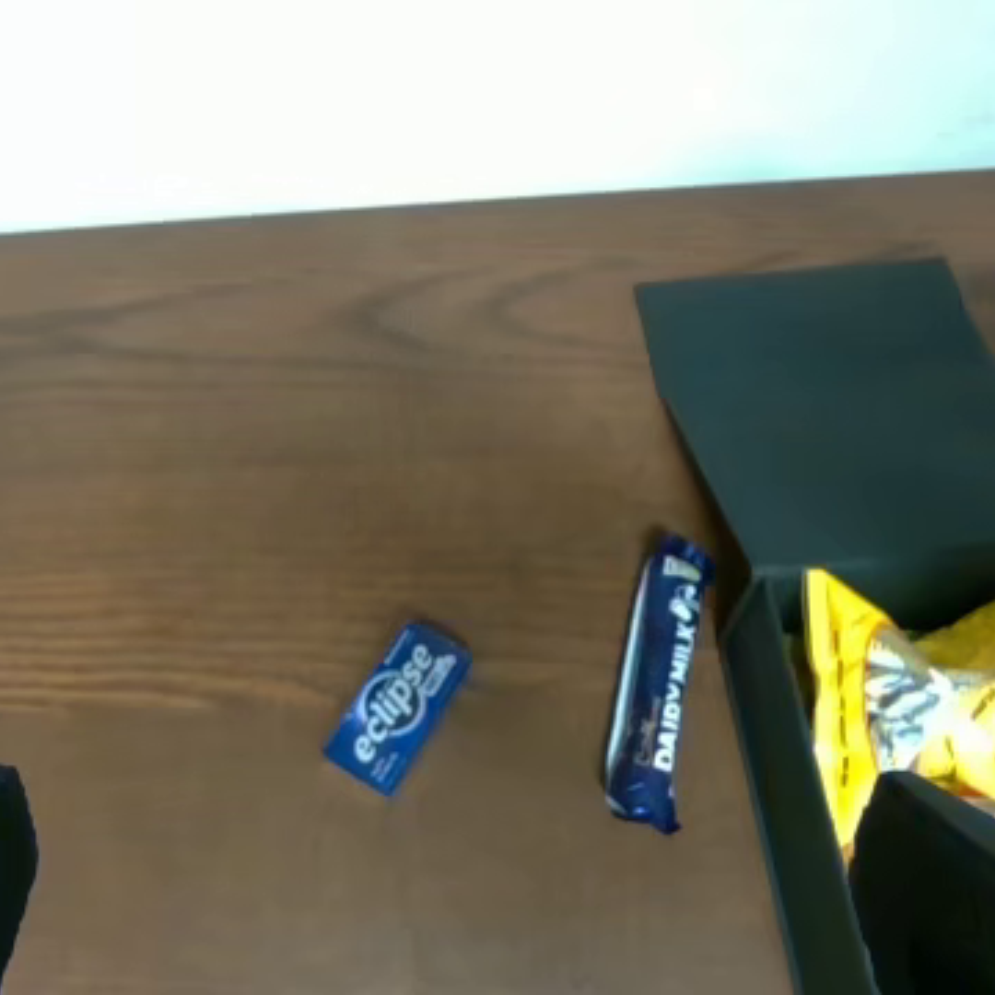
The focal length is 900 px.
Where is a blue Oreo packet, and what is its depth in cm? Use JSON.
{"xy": [393, 714], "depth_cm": 42.8}
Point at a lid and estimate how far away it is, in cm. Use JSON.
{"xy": [880, 446], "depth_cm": 46.9}
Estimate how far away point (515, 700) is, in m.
0.452
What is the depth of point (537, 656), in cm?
46.1
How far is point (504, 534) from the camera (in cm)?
49.7
